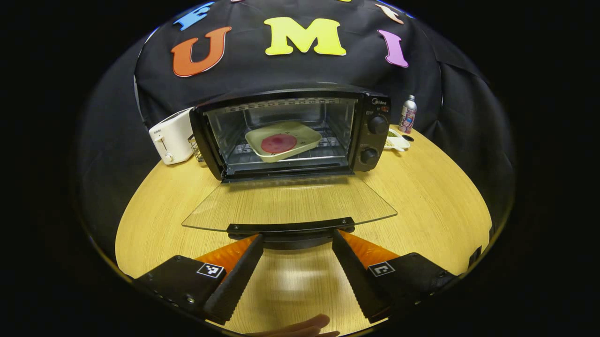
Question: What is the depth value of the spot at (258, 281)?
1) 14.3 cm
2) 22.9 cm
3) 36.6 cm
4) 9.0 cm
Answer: 1)

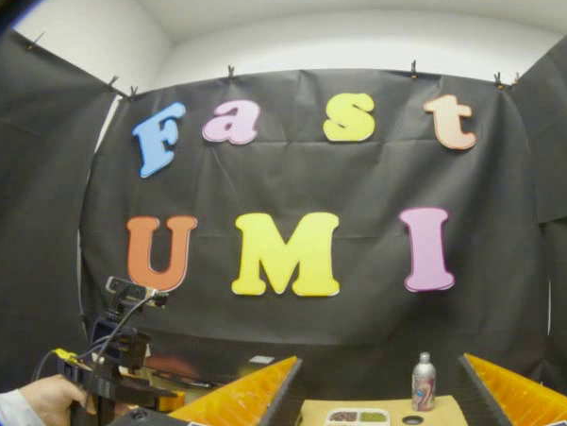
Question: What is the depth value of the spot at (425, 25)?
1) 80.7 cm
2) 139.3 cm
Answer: 2)

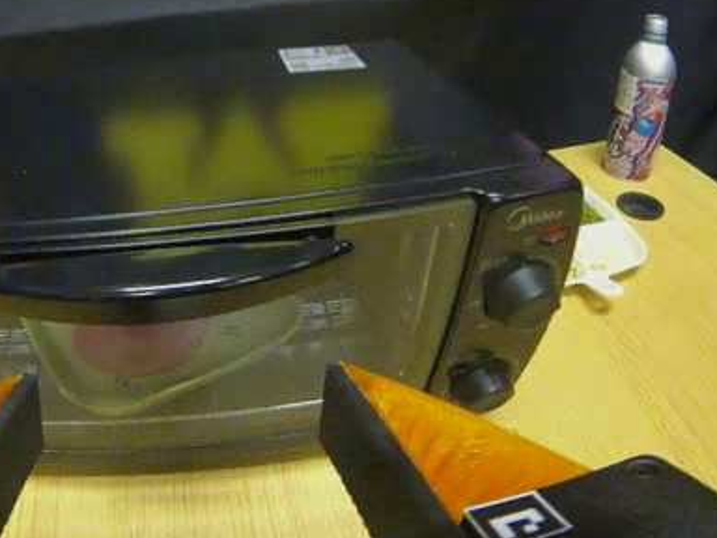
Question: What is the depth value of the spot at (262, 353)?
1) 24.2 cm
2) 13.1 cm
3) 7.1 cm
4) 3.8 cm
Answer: 1)

